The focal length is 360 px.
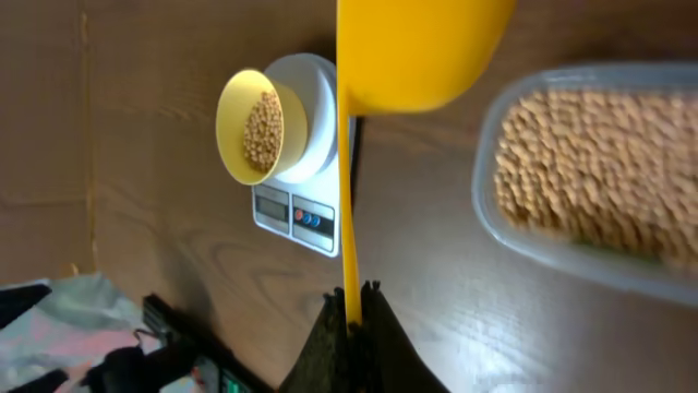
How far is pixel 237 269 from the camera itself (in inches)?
21.72

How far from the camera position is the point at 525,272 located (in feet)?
0.971

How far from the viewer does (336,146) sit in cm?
37.2

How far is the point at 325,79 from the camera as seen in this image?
0.360 m

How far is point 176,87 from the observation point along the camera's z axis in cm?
61.7

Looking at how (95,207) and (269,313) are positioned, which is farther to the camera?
(95,207)

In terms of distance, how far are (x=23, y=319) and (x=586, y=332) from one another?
3.930 ft

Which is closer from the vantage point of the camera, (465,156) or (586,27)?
(586,27)

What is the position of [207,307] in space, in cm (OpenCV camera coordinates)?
(-24.2, 19.8, 61.9)

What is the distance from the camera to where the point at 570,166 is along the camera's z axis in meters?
0.226

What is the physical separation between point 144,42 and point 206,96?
0.245 m

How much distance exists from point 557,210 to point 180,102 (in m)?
0.598

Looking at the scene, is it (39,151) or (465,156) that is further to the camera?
(39,151)

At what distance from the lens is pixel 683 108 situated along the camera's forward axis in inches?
7.60

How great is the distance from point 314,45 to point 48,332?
1069mm

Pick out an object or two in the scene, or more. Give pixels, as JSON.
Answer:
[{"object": "yellow spoon", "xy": [420, 49]}]

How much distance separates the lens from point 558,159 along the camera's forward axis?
227 mm

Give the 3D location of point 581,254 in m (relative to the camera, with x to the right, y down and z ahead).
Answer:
(0.145, 0.037, 0.215)
